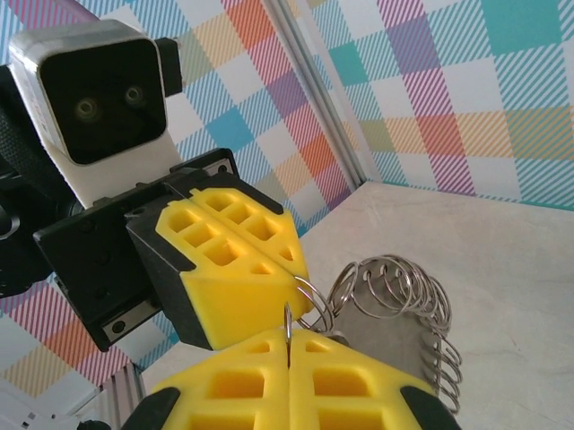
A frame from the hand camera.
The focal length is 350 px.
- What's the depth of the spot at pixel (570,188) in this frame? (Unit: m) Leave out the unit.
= 0.542
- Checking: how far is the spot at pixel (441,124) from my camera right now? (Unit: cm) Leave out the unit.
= 66.0
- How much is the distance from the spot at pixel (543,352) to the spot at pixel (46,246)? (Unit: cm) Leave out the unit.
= 49.5
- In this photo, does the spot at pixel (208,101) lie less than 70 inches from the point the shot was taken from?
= yes
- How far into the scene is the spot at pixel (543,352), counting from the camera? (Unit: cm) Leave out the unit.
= 40.1
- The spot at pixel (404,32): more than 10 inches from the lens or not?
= yes
